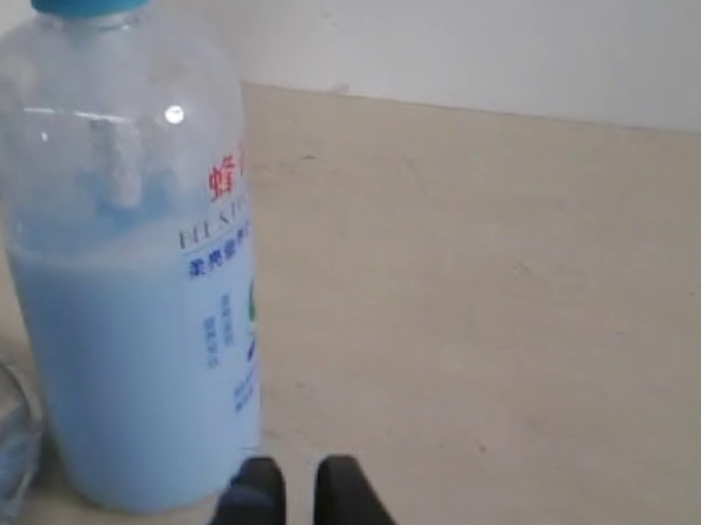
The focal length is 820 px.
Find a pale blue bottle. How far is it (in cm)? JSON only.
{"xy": [111, 111], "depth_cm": 23.9}
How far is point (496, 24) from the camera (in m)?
0.575
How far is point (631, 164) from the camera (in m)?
0.545
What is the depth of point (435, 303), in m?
0.427
